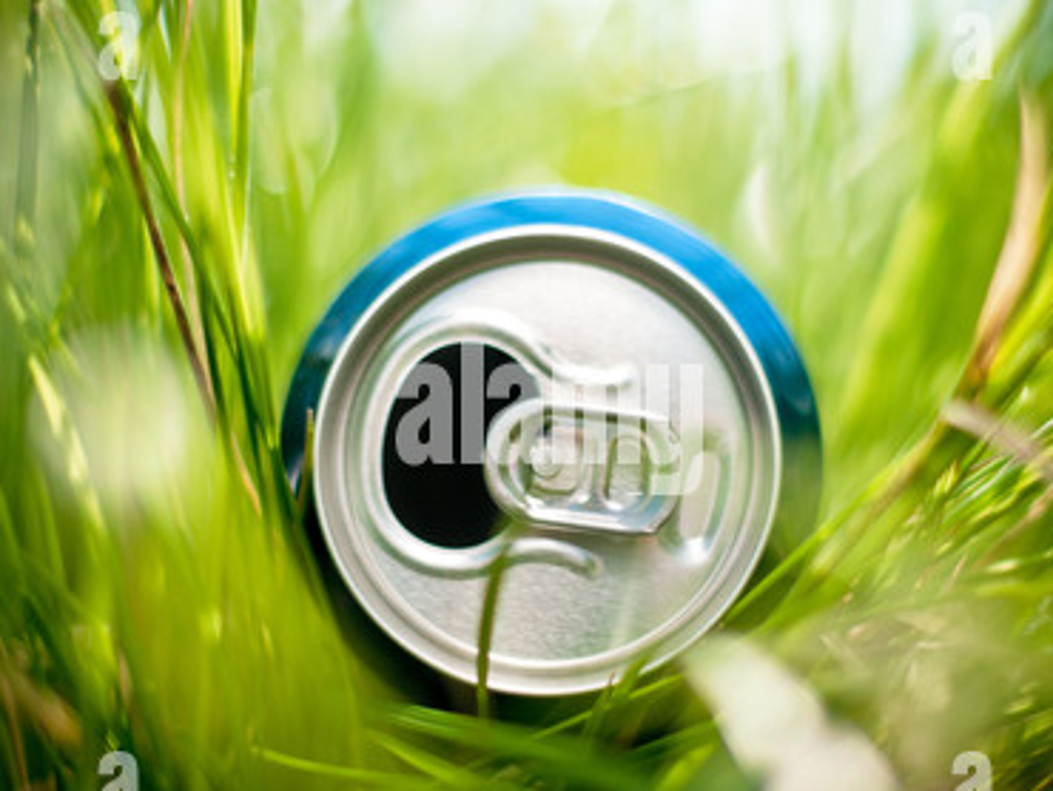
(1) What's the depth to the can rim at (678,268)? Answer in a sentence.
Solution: It's about 13 centimeters away.
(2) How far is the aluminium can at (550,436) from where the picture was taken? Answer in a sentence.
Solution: The depth is 13 centimeters.
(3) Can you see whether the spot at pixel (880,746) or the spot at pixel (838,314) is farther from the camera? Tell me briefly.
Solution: Looks like the spot at pixel (838,314).
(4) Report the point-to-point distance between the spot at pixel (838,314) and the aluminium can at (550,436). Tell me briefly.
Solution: 4 centimeters
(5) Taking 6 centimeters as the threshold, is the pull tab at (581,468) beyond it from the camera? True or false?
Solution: true
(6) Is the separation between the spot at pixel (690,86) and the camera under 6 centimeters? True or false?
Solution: false
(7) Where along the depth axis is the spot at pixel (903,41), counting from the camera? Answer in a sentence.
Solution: The depth is 14 centimeters.
